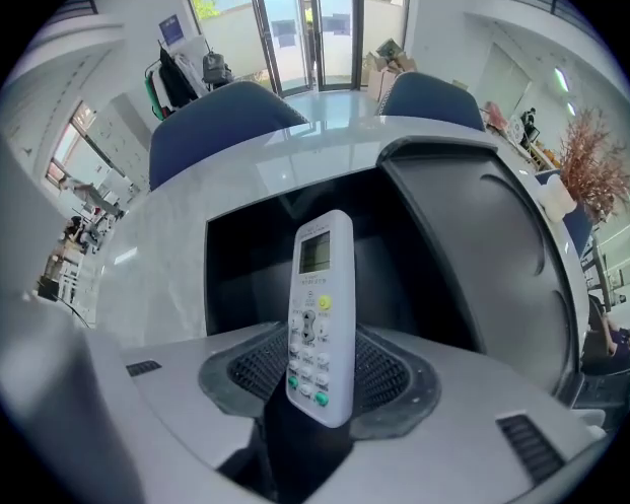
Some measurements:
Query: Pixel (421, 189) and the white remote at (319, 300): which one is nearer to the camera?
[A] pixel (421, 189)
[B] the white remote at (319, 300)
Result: A
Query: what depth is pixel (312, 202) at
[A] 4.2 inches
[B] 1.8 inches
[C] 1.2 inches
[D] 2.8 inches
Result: A
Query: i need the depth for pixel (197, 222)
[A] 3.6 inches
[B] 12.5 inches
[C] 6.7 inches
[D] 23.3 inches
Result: C
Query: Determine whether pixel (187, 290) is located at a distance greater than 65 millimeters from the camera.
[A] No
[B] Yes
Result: B
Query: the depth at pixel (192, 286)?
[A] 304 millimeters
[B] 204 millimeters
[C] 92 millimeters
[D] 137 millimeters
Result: D
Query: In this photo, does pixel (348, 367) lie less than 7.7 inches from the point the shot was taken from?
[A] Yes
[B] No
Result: A
